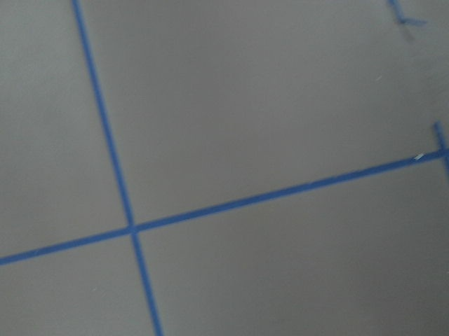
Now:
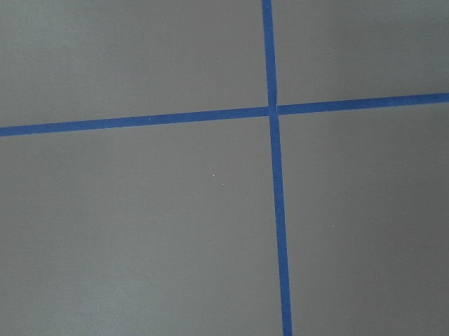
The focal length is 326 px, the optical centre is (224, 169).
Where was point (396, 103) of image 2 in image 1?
[228, 208]
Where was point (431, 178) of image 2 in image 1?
[268, 263]
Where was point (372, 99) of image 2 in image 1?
[210, 208]
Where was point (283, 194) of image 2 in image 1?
[154, 297]
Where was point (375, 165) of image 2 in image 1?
[222, 260]
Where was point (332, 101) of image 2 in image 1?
[179, 215]
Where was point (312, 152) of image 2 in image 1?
[171, 258]
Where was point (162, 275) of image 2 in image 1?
out of view
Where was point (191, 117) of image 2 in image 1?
[72, 245]
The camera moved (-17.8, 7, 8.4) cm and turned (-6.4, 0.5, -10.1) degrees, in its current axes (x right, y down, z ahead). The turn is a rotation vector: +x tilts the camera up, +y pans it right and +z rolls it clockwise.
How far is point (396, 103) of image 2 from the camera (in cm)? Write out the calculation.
Match in image 1: (228, 208)
Lens distortion: small
Without the rotation = (228, 208) rotated by (6.4, -0.5, 10.1) degrees = (221, 171)
Parallax in x = 221 − 396 = -175 px
Pixels from centre = 221 − 224 = -3 px
Depth = (focal length × move right − pixels from centre × move ahead) / parallax = (326 × (-17.8) − (-3) × 8.4) / (-175) = (-5802.8 − (-25.2)) / (-175) = -5777.6 / (-175) = 33.0 cm
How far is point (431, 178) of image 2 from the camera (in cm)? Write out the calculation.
Match in image 1: (268, 263)
Lens distortion: small
Without the rotation = (268, 263) rotated by (6.4, -0.5, 10.1) degrees = (250, 231)
Parallax in x = 250 − 431 = -181 px
Pixels from centre = 250 − 224 = 26 px
Depth = (focal length × move right − pixels from centre × move ahead) / parallax = (326 × (-17.8) − 26 × 8.4) / (-181) = (-5802.8 − 218.4) / (-181) = -6021.2 / (-181) = 33.3 cm
